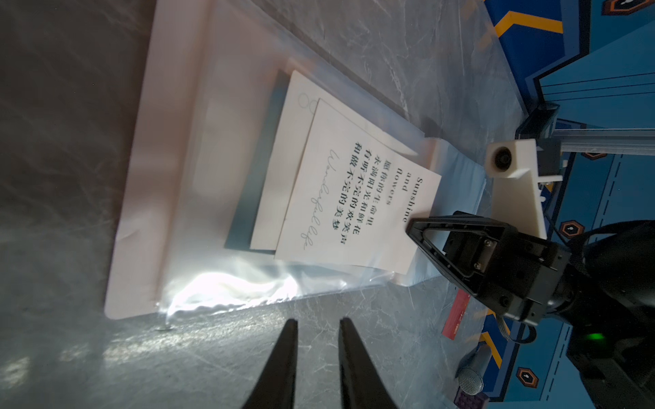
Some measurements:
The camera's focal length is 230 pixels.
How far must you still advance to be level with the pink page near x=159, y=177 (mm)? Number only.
36
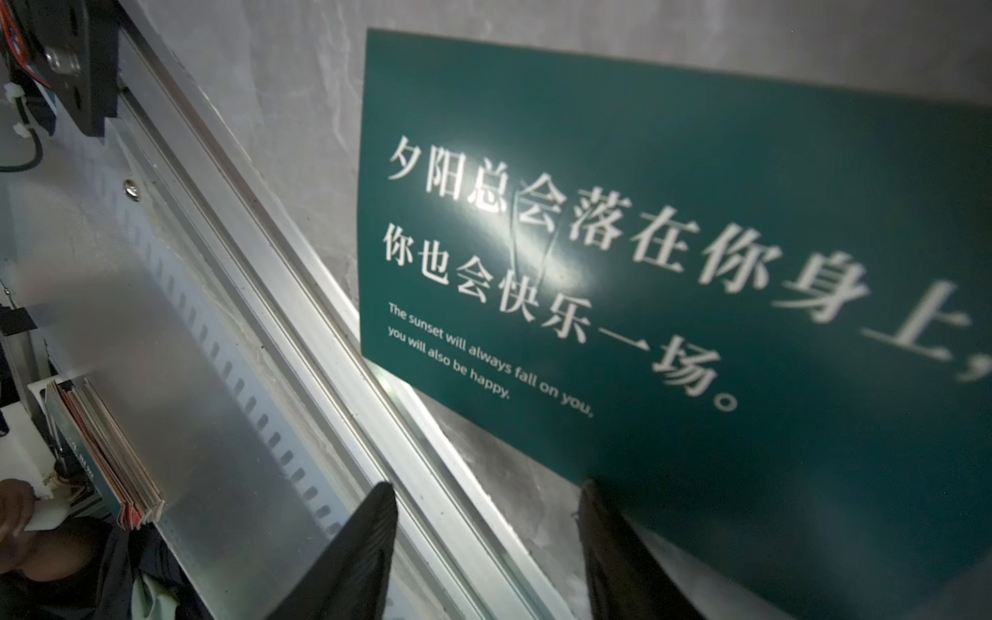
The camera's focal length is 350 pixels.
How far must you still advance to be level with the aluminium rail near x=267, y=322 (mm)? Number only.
71
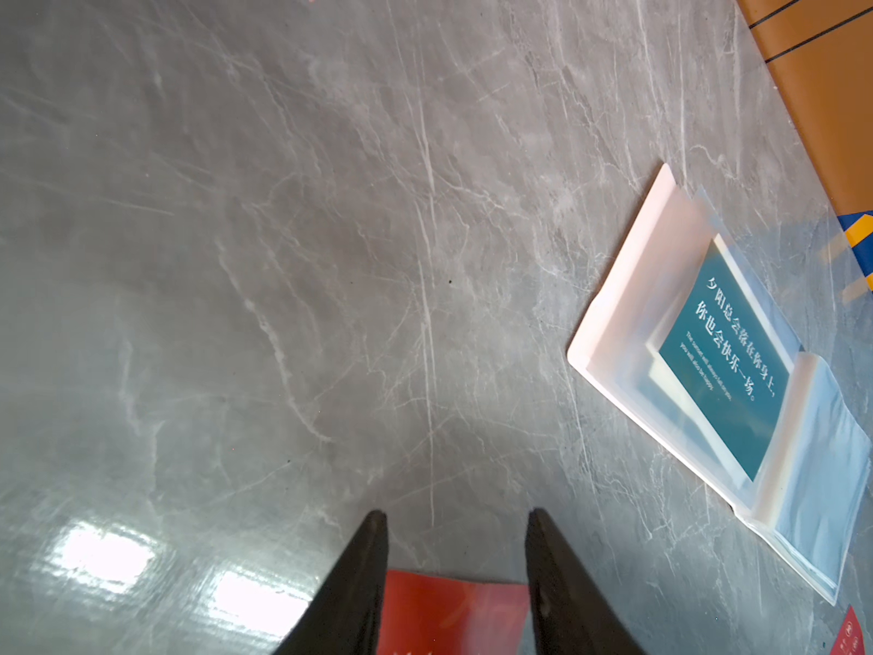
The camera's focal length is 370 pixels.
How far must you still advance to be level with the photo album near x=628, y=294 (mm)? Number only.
152
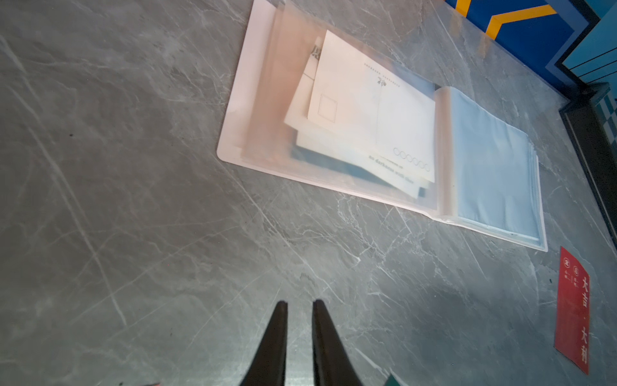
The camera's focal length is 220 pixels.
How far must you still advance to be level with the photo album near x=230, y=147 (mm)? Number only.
96
